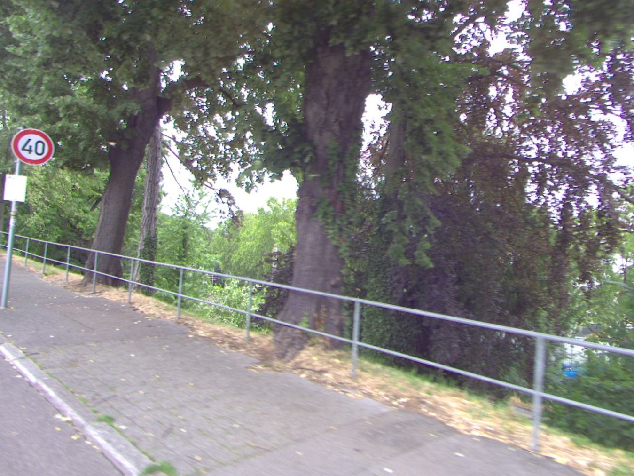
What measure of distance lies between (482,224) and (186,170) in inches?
522

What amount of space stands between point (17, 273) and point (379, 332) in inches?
400

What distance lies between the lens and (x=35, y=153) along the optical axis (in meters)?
8.31

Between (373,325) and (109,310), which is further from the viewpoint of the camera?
(373,325)

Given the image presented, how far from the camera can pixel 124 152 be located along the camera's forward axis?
12083 millimetres

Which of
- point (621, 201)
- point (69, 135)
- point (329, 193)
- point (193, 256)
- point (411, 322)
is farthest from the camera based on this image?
point (193, 256)

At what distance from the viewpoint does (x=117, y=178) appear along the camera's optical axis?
12.1m

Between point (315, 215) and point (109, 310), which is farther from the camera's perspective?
point (109, 310)

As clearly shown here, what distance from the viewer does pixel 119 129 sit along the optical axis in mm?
12090

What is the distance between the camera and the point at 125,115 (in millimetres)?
12187

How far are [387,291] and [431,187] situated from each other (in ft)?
13.7

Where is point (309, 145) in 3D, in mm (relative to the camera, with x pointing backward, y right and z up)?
(-6053, -86, 1145)

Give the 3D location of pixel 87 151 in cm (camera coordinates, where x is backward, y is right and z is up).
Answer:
(-1154, -545, 197)

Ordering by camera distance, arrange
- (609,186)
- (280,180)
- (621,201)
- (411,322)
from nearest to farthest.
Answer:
(280,180) < (609,186) < (621,201) < (411,322)

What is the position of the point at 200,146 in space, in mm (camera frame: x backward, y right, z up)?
(-15593, -3787, 2858)

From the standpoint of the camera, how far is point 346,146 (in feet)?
20.2

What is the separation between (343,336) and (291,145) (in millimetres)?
2485

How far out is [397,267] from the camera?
1007 cm

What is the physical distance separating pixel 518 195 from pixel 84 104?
37.7ft

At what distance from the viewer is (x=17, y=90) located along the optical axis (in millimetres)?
13150

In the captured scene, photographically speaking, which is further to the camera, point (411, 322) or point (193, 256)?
point (193, 256)

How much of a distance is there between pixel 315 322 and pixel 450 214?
22.8 ft

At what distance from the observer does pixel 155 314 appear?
28.0 feet
